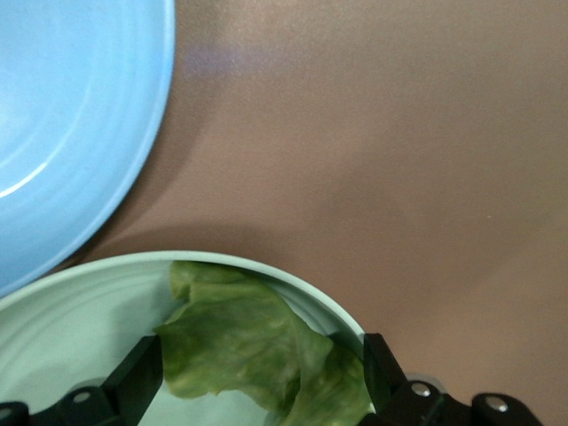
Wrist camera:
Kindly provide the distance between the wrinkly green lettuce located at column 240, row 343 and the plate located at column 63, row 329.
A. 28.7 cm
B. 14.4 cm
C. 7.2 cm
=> C
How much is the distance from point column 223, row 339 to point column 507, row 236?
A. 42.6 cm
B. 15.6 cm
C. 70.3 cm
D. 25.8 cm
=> B
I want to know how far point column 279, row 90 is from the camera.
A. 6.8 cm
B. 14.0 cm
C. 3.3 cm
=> B
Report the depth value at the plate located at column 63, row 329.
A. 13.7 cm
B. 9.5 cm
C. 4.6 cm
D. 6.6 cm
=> A
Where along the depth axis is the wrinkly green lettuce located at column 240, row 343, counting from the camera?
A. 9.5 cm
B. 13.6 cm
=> B
